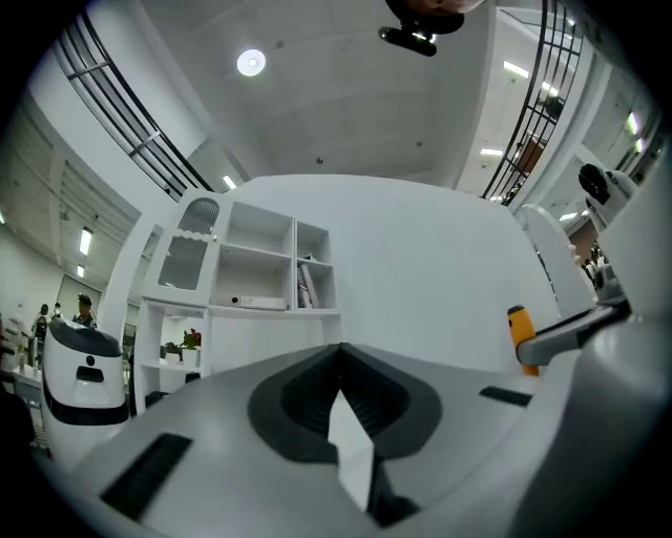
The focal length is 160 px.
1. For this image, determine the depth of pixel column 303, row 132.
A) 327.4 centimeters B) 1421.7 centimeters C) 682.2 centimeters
A)
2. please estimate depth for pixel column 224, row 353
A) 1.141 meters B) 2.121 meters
A)
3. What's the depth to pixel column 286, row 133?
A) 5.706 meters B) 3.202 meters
B)
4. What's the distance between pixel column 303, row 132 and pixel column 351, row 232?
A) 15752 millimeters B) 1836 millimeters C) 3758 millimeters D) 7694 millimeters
C)
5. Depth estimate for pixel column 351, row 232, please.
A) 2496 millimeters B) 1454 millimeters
B)
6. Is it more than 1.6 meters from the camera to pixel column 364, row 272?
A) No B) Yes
A)
